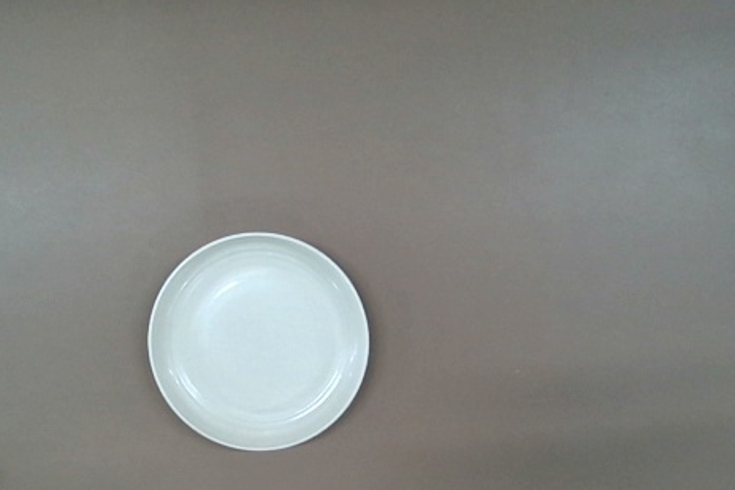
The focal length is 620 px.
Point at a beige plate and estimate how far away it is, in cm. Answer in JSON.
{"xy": [257, 341], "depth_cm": 57.1}
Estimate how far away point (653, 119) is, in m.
0.556
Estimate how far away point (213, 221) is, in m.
0.564
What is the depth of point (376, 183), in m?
0.561
